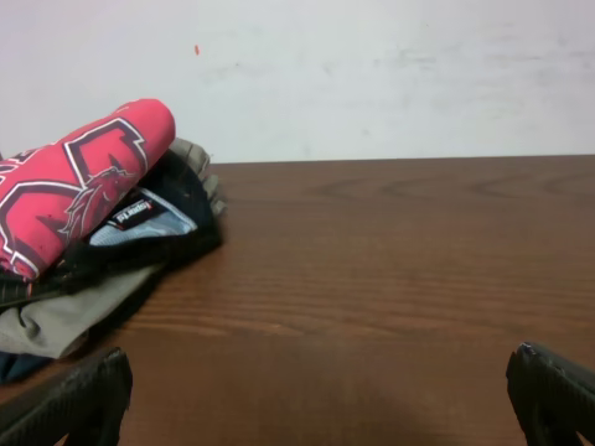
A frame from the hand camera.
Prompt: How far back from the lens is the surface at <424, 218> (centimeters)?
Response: 45

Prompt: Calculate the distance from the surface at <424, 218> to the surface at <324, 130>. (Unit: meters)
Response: 0.22

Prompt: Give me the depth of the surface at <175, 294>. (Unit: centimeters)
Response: 38

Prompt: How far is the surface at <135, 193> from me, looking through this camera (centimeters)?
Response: 37

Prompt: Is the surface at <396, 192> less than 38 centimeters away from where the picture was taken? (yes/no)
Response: no

